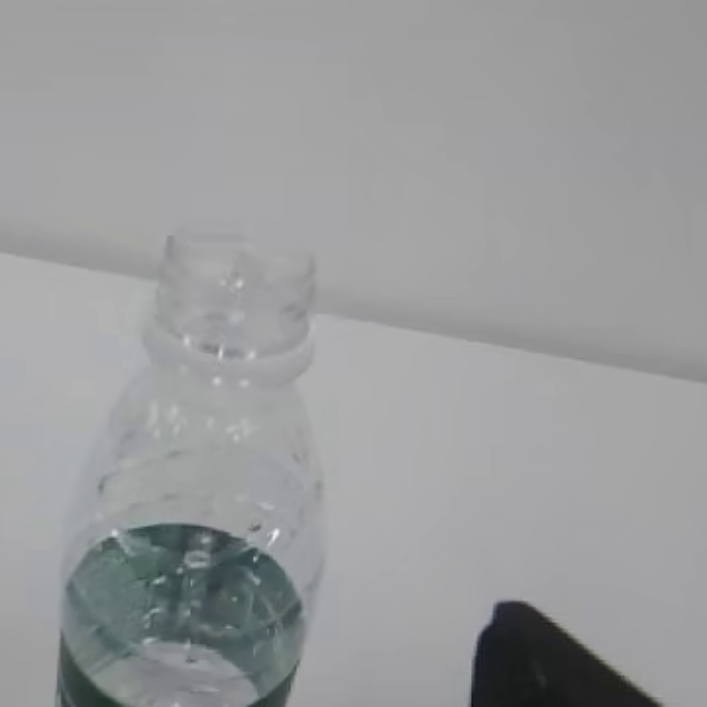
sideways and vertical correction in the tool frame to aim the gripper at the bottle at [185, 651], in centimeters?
Left by 0.5 centimeters and down by 5.0 centimeters

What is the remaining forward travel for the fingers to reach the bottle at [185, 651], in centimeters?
About 6.4 centimeters

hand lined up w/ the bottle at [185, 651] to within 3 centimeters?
No

